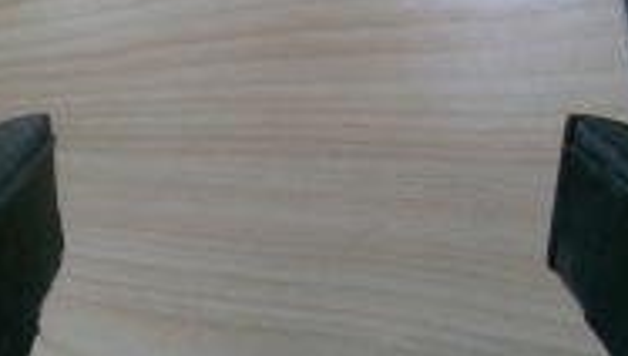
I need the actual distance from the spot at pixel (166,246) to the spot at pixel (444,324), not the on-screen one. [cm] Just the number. 5.7
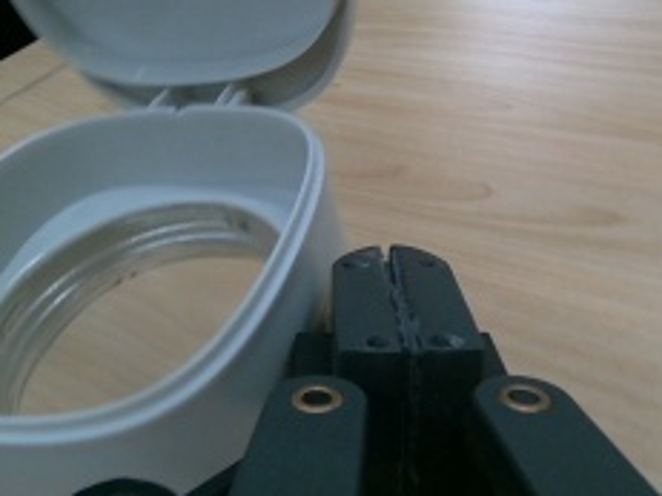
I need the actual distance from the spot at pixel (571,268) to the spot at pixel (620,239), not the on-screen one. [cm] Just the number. 2.3
